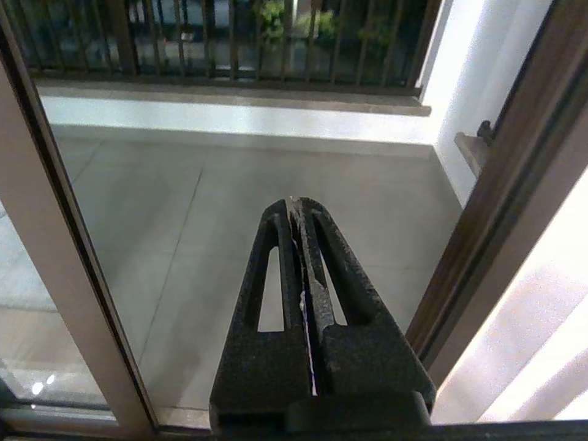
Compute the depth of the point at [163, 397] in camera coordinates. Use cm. The point at [163, 397] sits about 108.6 centimetres away.
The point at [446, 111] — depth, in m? Estimated at 2.039 metres.
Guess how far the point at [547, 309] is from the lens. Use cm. 43.5 centimetres.
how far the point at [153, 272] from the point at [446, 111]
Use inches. Best guess: 63.4 inches.
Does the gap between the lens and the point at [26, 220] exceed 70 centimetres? Nope.
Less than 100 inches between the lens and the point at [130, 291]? Yep.
